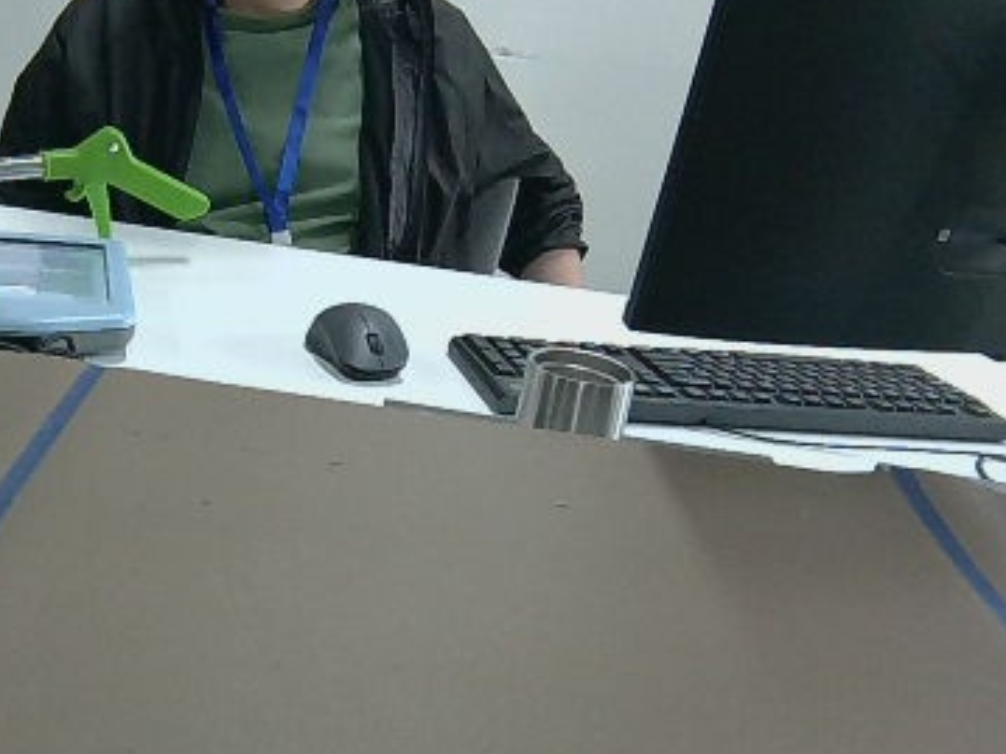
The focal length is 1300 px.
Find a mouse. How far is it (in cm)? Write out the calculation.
Pixel: (360, 337)
Edges: (306, 341), (404, 341)
Size in the image = 404 − 306 = 98 px
Physical size ≈ 7.8 cm
Distance from the camera = focal length × physical size / size in the image = 1300 × 7.8 / 98 = 103.5 cm
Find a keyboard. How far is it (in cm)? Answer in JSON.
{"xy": [732, 391], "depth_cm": 101.4}
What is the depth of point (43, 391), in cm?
60.0
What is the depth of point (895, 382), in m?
1.102
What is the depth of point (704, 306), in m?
0.705
